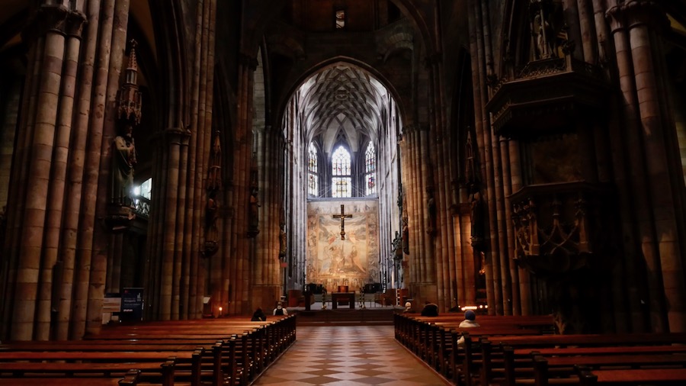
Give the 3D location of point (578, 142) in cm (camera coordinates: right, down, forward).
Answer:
(393, -84, 858)

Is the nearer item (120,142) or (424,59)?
(120,142)

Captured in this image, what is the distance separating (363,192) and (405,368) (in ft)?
155

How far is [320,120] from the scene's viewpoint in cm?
5022

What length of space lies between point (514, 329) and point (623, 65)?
4.40m

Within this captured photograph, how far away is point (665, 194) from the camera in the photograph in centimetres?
748

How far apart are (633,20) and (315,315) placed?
1868 centimetres

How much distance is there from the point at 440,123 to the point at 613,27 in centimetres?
1229

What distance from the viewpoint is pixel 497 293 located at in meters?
13.3

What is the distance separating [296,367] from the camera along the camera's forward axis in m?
8.97

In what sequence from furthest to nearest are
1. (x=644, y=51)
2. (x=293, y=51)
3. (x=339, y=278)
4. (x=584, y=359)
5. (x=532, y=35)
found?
(x=339, y=278) → (x=293, y=51) → (x=532, y=35) → (x=644, y=51) → (x=584, y=359)

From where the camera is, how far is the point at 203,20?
49.1ft

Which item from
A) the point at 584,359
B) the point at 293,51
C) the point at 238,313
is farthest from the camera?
the point at 293,51

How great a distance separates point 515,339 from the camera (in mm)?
5672

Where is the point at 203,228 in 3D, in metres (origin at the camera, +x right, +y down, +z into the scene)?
(-3.95, 1.01, 14.62)

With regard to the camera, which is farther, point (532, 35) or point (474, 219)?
point (474, 219)

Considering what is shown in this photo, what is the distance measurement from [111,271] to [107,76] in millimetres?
13069

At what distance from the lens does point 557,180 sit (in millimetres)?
9289

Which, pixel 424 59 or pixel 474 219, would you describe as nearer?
pixel 474 219

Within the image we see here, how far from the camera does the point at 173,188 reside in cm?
1314

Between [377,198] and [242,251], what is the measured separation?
30.6 metres

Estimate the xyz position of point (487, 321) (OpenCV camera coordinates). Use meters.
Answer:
(2.64, 2.35, 9.41)

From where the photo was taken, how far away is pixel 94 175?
8.13 m
